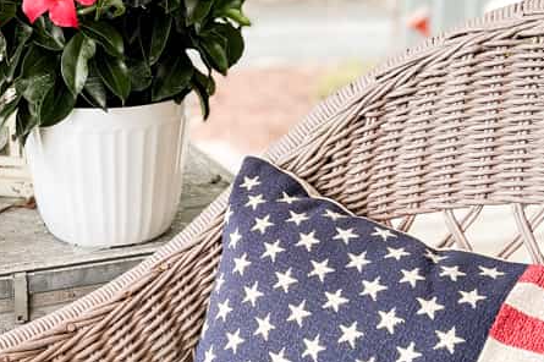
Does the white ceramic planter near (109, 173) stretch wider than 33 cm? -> No.
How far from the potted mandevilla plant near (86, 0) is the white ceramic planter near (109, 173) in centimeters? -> 27
